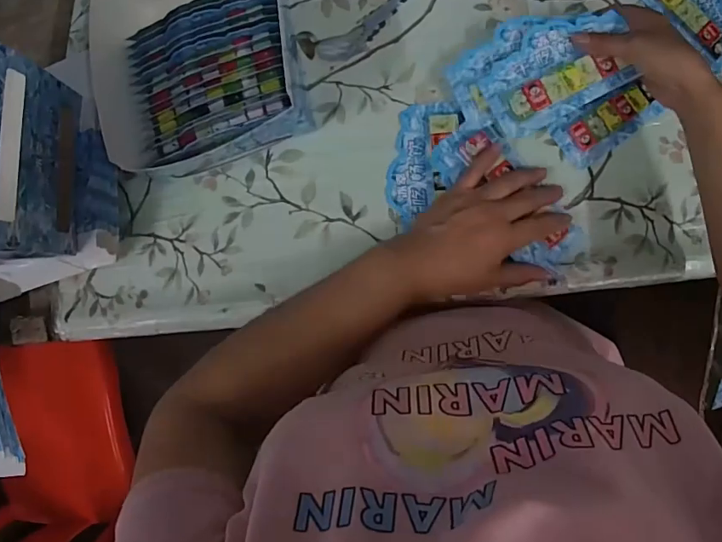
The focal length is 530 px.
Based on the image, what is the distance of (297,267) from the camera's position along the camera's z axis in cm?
47.0

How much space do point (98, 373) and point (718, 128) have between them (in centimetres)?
84.6

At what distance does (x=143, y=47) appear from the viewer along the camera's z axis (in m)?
0.422

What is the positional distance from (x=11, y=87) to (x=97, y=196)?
0.453 ft

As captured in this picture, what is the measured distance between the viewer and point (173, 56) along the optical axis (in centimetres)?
40.6

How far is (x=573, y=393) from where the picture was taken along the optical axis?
0.246 m

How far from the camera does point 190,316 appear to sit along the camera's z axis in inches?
18.53

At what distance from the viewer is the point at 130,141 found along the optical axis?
43.7cm

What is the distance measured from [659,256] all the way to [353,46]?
345mm

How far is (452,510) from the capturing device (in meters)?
0.205

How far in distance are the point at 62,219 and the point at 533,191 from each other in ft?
1.357

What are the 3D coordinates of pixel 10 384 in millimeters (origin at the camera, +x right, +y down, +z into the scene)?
(-613, 185, 742)

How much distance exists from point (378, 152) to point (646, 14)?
10.79 inches

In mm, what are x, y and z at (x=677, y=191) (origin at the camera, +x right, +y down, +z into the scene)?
(296, -79, 427)

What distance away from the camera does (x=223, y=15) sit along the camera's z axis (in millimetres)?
410

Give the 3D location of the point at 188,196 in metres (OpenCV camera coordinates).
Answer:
(-0.168, -0.071, 0.484)

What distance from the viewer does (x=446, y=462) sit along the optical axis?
229mm
